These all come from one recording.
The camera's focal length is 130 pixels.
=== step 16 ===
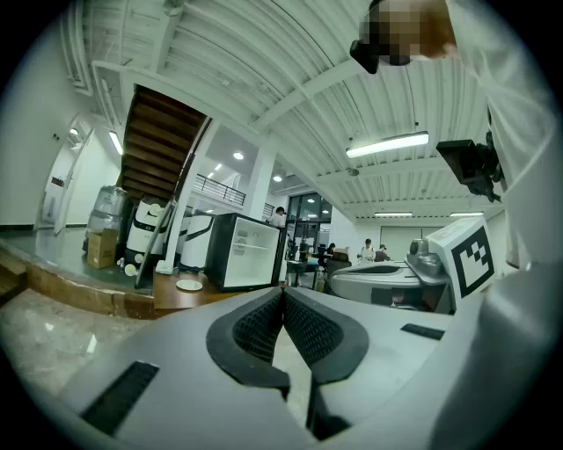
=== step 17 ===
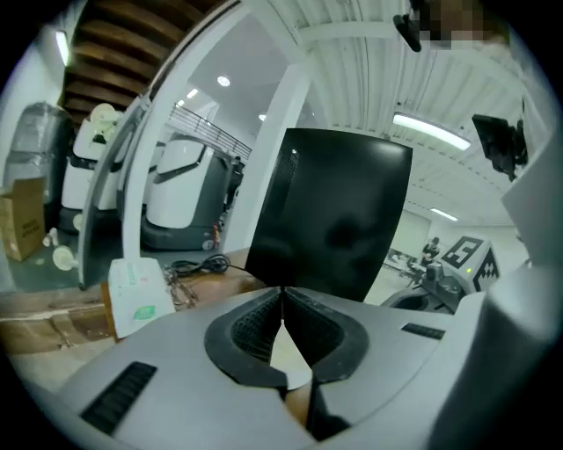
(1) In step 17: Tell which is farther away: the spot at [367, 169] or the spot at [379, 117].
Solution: the spot at [379, 117]
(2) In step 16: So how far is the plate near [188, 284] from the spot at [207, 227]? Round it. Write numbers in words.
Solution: one hundred sixty centimetres
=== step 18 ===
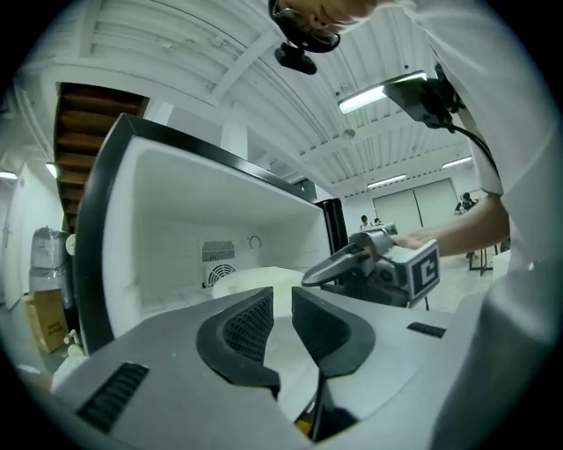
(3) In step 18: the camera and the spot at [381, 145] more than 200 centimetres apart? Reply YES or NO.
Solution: YES
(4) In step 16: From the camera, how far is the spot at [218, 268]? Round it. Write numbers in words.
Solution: one hundred one centimetres
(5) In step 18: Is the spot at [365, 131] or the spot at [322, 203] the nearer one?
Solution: the spot at [322, 203]
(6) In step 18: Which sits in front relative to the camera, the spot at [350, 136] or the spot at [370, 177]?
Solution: the spot at [350, 136]
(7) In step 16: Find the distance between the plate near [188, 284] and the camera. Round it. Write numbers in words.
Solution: eighty-nine centimetres
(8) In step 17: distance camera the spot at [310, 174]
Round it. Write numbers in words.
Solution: forty-one centimetres
